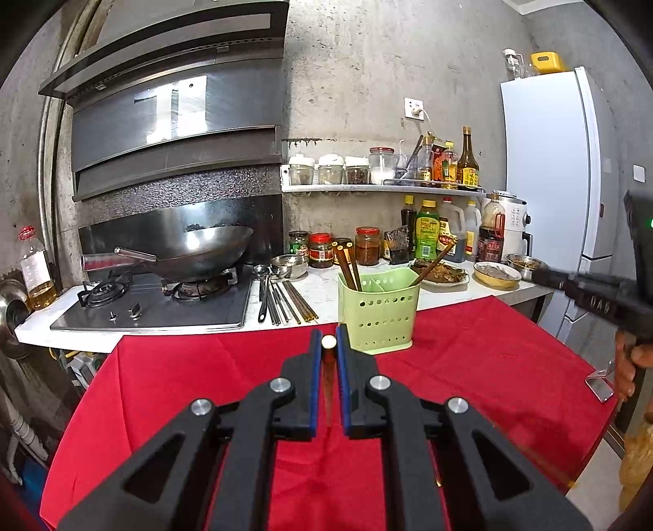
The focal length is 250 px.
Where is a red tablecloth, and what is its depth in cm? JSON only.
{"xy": [184, 380], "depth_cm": 35.4}
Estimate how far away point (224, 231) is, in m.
0.79
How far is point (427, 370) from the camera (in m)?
0.39
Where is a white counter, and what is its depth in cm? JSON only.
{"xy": [327, 298], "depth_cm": 66.4}
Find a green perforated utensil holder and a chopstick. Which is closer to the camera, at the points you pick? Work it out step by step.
Green perforated utensil holder: at (378, 315), depth ≈ 41.0 cm
Chopstick: at (327, 342), depth ≈ 11.2 cm
Depths: 11.2 < 41.0
Closer to the camera: chopstick
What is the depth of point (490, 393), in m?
0.31
